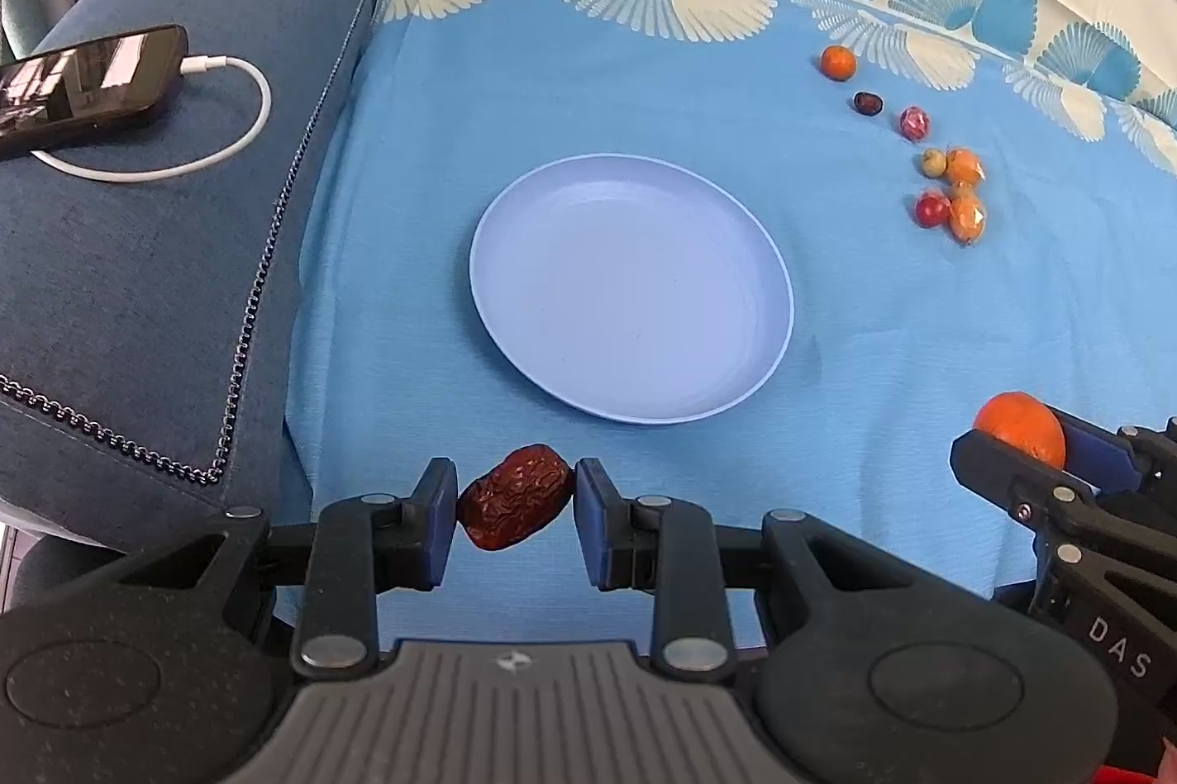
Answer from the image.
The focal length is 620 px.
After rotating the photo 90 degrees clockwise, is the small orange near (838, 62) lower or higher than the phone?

lower

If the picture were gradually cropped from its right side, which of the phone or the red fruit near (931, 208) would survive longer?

the phone

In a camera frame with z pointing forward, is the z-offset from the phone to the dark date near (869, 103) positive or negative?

positive

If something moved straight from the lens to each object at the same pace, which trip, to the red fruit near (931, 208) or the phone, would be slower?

the red fruit

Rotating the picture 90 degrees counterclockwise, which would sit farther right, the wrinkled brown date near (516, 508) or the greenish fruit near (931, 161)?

the wrinkled brown date

